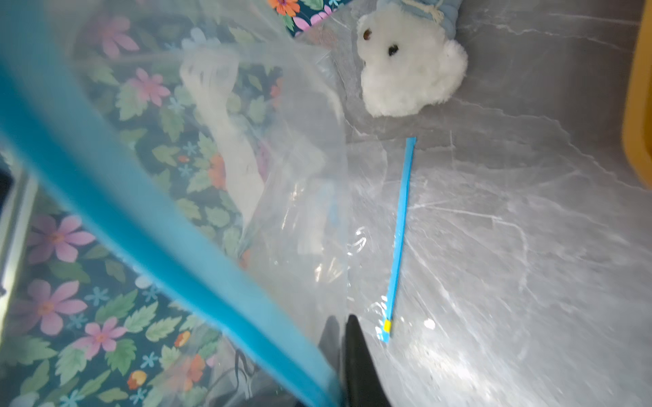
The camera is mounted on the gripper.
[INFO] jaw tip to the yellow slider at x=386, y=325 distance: 25.2 centimetres
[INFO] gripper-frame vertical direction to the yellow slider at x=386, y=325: down
